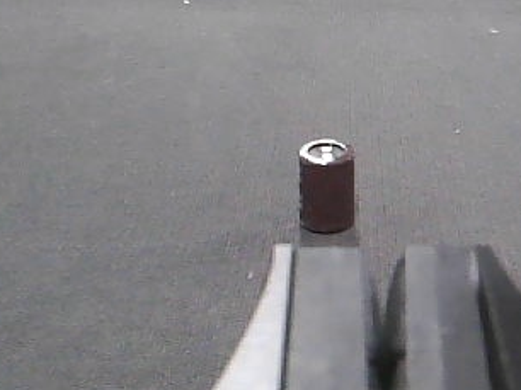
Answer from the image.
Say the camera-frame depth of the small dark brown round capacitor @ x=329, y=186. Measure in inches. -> 16.7
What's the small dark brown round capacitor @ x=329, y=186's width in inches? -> 1.1
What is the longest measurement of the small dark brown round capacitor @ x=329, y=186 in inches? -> 2.0
